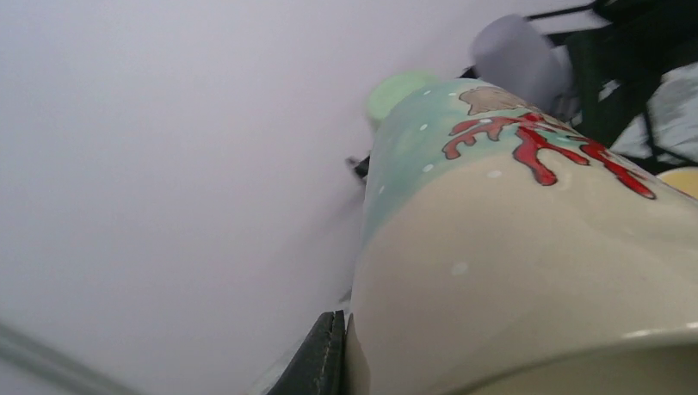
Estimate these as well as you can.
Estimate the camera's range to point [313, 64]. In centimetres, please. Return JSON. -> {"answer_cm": 52.8}
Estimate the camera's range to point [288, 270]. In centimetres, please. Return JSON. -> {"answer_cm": 60.8}
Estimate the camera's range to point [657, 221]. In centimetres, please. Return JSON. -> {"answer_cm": 5.9}
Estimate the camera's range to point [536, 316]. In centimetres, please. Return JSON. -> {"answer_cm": 5.1}
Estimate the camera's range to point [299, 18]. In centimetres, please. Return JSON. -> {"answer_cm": 50.3}
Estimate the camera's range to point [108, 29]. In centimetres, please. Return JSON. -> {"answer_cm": 42.0}
